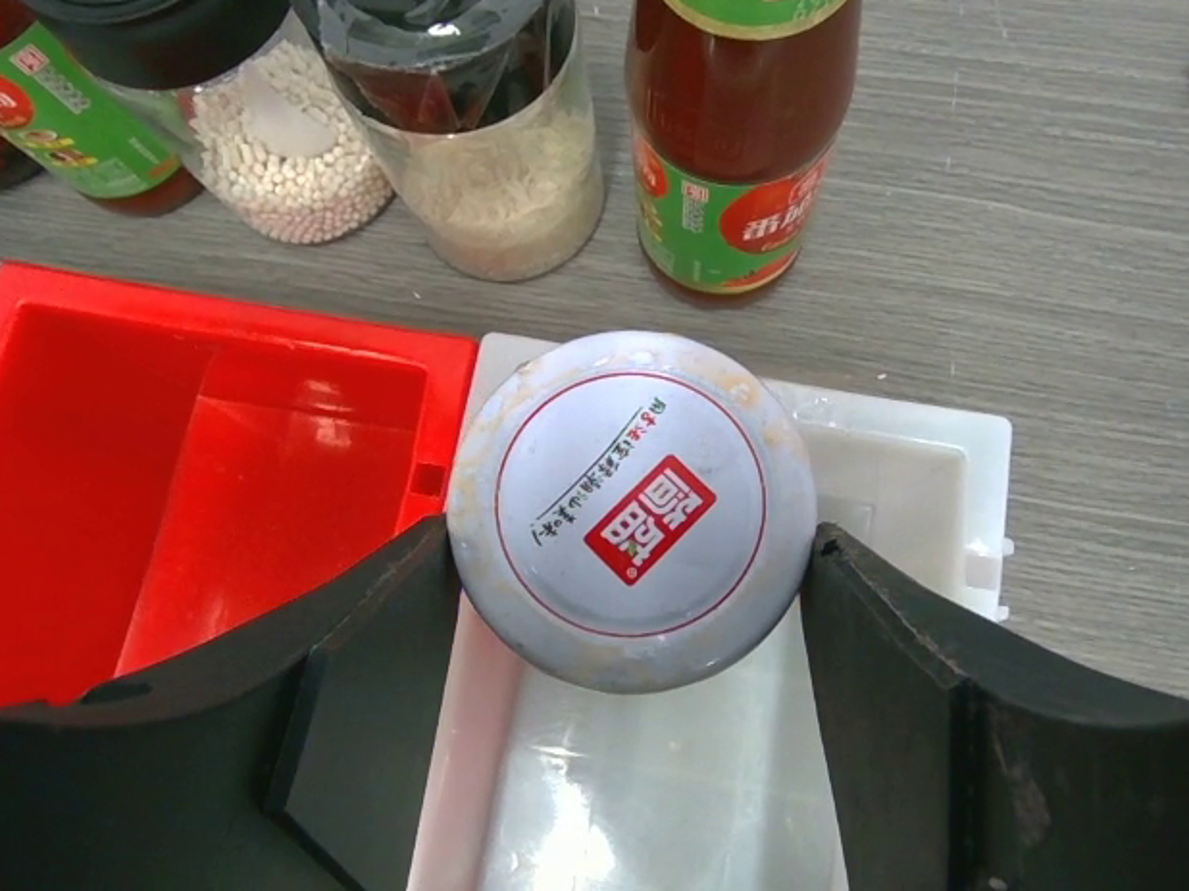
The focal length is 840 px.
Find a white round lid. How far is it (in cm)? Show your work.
Pixel: (632, 487)
Opposite edges: (505, 383), (761, 639)
Size in the image = sqrt((761 - 505)**2 + (639 - 383)**2) = 362 px
Actual size ~ 6.0 cm
Depth = focal length * actual size / size in the image = 840 * 6.0 / 362 = 13.9 cm
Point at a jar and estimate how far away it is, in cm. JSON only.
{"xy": [451, 49], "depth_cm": 17.3}
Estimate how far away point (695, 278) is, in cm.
24.8
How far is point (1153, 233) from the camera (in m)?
0.27
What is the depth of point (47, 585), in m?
0.22
